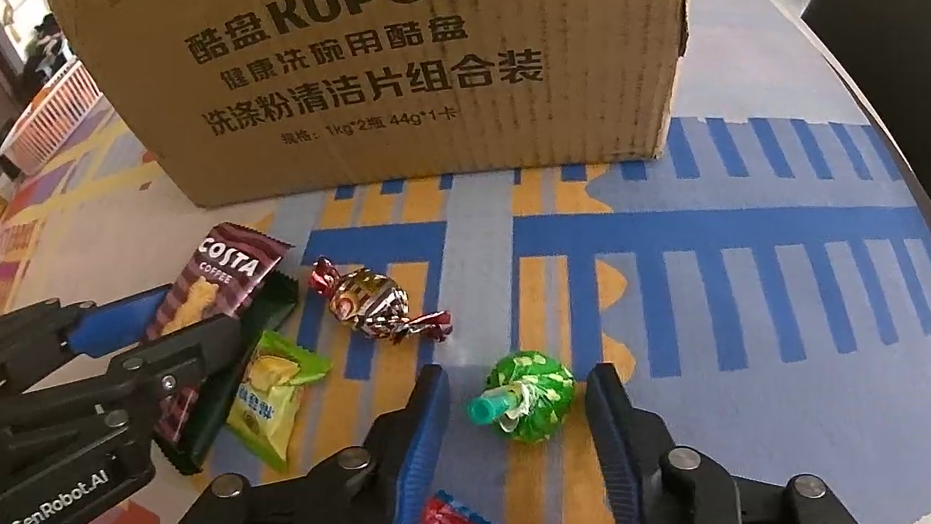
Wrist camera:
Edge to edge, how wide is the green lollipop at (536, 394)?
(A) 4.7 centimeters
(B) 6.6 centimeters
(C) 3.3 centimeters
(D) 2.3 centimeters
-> D
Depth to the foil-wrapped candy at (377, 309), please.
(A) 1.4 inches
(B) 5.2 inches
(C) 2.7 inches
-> B
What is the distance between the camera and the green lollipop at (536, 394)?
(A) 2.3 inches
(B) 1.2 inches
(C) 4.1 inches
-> C
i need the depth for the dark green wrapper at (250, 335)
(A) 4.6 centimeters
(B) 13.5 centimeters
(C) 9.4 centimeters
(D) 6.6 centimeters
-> B
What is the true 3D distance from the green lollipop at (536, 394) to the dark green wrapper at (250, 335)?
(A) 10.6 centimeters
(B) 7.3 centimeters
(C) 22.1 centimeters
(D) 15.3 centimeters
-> A
